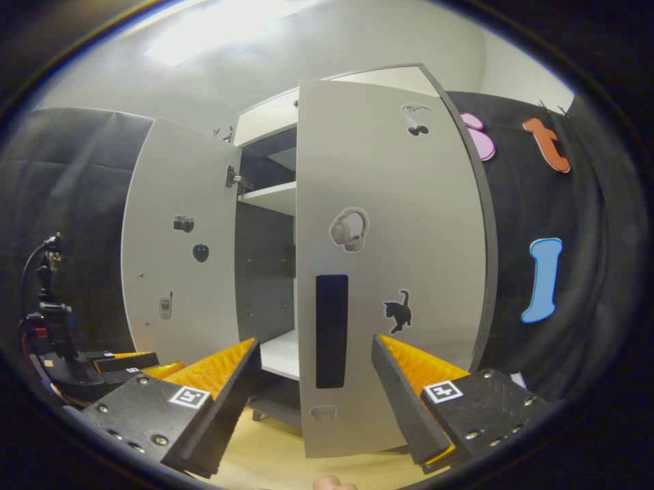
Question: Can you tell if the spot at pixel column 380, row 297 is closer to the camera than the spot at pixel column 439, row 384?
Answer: no

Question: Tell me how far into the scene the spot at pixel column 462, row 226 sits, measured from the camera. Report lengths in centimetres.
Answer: around 23.6 cm

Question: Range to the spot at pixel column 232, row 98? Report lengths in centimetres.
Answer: around 101.9 cm

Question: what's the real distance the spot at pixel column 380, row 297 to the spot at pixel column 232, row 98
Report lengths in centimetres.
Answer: around 155.1 cm

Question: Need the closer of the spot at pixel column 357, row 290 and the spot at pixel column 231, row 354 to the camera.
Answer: the spot at pixel column 231, row 354

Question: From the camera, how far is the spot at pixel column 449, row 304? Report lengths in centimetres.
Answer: around 23.1 cm

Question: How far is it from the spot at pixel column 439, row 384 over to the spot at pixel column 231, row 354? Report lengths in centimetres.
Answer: around 12.1 cm

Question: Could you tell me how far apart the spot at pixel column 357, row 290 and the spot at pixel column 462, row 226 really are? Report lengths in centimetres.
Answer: around 16.2 cm

